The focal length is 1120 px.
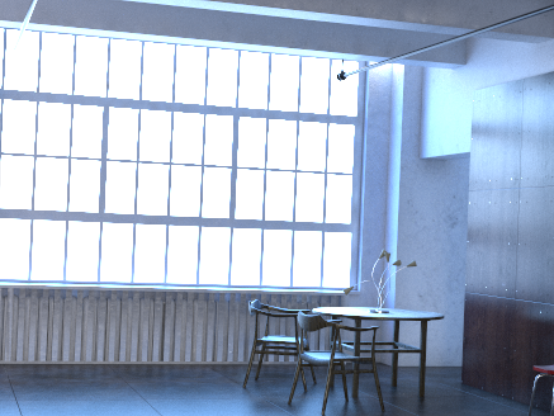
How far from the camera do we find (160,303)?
12.7 m

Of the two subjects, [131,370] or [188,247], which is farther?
[188,247]

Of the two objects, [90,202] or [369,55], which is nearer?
[369,55]

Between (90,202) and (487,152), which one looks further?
(90,202)

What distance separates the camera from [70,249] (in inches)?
505

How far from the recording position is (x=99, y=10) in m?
11.2

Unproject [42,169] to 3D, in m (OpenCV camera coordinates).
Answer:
(-2.62, -0.43, 12.74)

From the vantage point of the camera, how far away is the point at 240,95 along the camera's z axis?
13372 mm

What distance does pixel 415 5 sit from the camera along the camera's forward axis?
10028 millimetres

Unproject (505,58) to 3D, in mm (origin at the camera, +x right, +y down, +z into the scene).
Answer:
(2336, -1526, 11406)

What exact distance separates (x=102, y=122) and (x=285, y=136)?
2187 mm

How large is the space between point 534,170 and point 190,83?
176 inches

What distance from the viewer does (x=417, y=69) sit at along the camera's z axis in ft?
44.1

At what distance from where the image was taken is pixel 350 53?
11.9m

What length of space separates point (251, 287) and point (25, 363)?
8.99 ft

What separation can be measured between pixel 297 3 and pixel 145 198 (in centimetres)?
408

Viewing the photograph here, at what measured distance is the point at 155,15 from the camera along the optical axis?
1138cm

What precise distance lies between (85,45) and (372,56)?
3.31 meters

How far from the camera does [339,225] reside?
13.7 metres

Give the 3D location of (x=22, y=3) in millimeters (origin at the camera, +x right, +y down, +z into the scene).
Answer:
(-2461, -1981, 11017)

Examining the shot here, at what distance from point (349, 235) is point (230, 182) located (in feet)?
5.34
